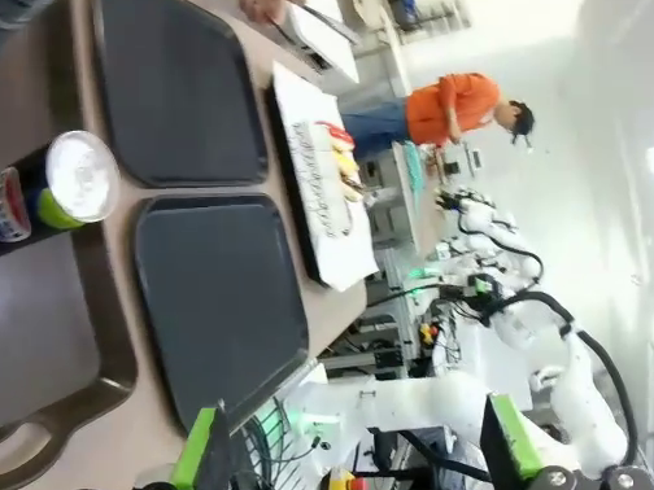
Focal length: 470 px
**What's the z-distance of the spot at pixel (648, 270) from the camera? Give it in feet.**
Around 12.0 feet.

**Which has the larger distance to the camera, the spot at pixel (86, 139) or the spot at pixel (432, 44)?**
The more distant is the spot at pixel (432, 44).

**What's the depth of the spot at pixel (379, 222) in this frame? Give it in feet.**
Roughly 9.9 feet from the viewpoint.

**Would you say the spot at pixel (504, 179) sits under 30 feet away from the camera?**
Yes.

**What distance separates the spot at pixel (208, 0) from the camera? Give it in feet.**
I'd estimate 2.1 feet.

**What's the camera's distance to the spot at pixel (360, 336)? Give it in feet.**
Close to 9.0 feet.

